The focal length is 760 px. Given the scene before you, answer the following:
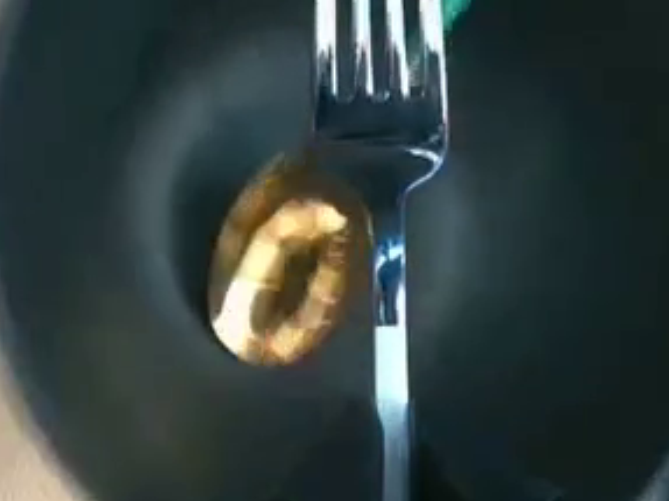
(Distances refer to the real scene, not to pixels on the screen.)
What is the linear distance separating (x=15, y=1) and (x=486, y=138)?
0.363ft

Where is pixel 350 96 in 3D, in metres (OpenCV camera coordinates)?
(0.002, -0.023, 0.115)

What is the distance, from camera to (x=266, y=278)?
0.176 m

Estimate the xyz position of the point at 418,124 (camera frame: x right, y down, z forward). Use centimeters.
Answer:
(1.2, -1.8, 11.3)

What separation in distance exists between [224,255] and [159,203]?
0.063 feet

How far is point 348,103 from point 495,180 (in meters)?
0.085

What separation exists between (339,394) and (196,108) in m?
0.075

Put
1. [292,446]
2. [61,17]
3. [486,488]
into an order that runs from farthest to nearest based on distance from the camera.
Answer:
[292,446] > [61,17] > [486,488]

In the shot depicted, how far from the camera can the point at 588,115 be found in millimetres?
181

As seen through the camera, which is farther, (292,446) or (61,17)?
(292,446)

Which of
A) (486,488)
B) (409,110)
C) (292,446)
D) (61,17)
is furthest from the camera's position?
(292,446)

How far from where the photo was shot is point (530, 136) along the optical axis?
18.7 cm

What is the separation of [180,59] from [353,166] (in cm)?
7.5

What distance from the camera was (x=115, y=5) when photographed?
15.1 centimetres

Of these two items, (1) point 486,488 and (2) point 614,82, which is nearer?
(1) point 486,488

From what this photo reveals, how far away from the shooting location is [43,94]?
0.459 ft

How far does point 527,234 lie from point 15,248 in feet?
0.393

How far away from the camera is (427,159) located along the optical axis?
0.112 m

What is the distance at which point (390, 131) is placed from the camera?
0.371 feet

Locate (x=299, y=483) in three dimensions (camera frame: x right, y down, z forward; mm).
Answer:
(-4, 24, 76)

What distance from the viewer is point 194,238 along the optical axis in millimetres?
179

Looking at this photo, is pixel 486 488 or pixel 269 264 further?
pixel 269 264

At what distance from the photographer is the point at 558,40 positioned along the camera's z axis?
7.00 inches
